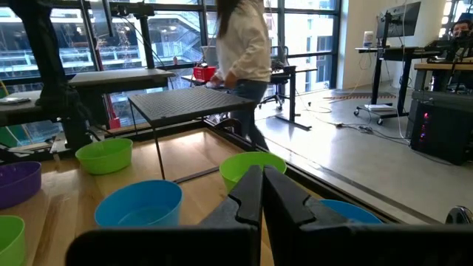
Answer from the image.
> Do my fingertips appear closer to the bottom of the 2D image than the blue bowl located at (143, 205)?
No.
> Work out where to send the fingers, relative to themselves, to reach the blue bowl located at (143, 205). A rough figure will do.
Looks like 171 mm to the left, 194 mm down and 232 mm forward.
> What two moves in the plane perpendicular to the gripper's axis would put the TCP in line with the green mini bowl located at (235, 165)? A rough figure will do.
The sideways and vertical offset from the gripper's axis to the green mini bowl located at (235, 165) is 21 mm to the left and 170 mm down.
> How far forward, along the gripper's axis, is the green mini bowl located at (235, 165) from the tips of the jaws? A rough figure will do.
326 mm or so.
